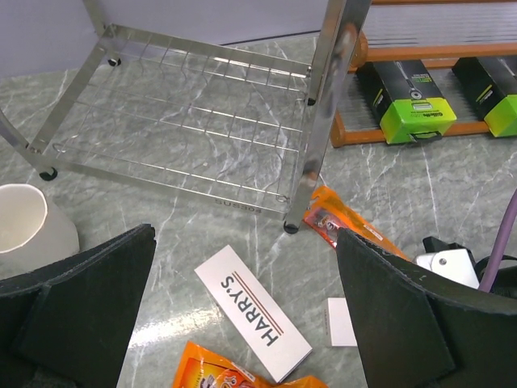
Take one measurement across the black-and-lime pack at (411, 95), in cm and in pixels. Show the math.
Real span ≈ 11.1 cm
Endpoints: (374, 114), (435, 84)
Span in the image = √((435 − 374)² + (114 − 84)²) = 68 px
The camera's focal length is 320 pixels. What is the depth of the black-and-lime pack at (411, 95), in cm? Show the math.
Depth = focal length × real span ÷ span in the image = 320 × 11.1 ÷ 68 = 52.2 cm
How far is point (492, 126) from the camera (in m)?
0.566
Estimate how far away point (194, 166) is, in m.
0.516
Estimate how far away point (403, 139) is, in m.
0.521
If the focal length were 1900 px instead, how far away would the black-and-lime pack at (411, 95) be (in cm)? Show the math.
Depth = focal length × real span ÷ span in the image = 1900 × 11.1 ÷ 68 = 310.1 cm
